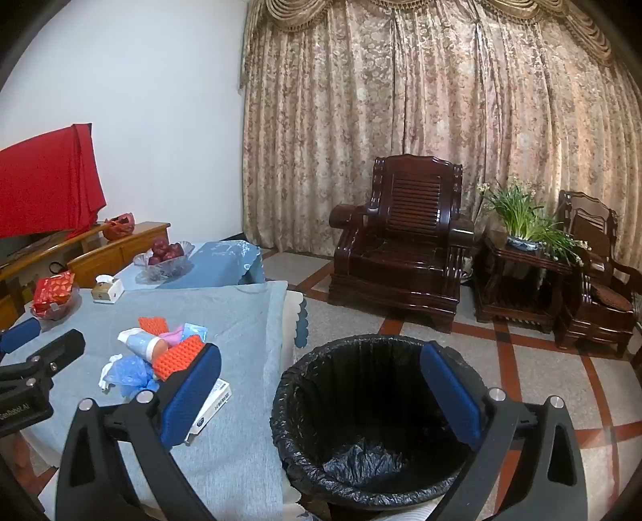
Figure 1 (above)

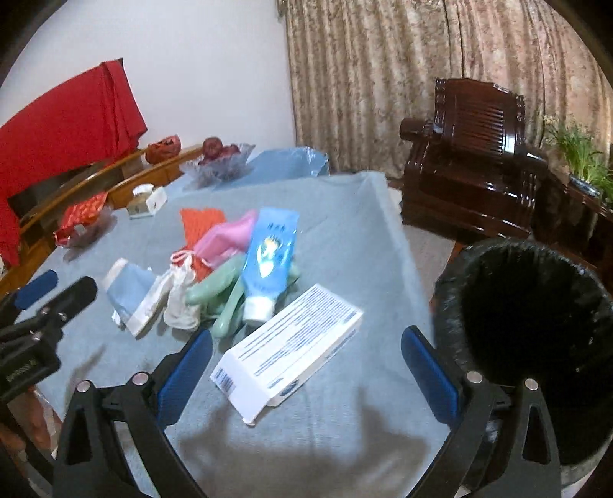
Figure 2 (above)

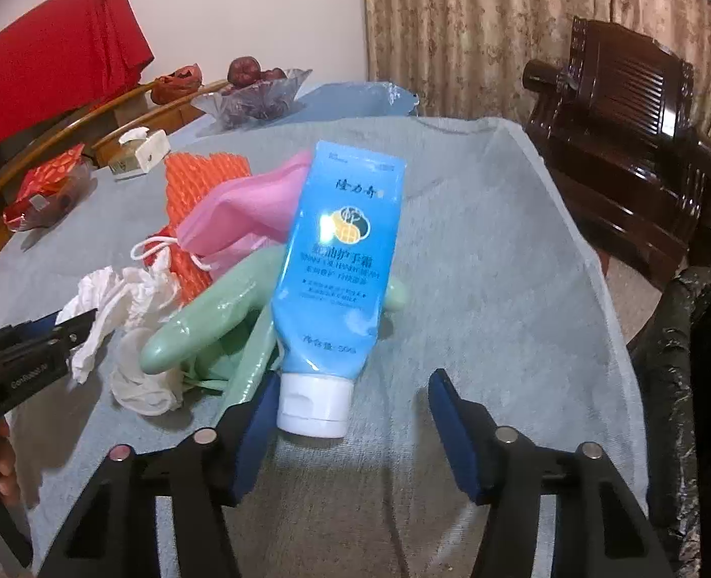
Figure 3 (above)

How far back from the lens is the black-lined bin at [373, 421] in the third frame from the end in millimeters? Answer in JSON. {"estimate_mm": 481}
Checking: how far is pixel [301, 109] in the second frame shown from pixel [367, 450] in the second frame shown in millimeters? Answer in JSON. {"estimate_mm": 2723}
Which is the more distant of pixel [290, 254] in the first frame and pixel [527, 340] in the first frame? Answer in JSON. {"estimate": "pixel [290, 254] in the first frame"}
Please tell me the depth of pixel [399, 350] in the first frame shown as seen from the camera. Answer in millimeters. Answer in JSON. {"estimate_mm": 450}
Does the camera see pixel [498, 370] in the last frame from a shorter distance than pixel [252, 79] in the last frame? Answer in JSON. {"estimate": true}
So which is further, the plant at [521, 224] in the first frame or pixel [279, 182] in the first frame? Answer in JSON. {"estimate": "pixel [279, 182] in the first frame"}
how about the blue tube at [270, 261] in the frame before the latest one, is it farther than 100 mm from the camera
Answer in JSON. {"estimate": true}
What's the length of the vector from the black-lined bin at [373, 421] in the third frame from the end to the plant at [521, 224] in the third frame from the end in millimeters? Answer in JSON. {"estimate_mm": 1446}
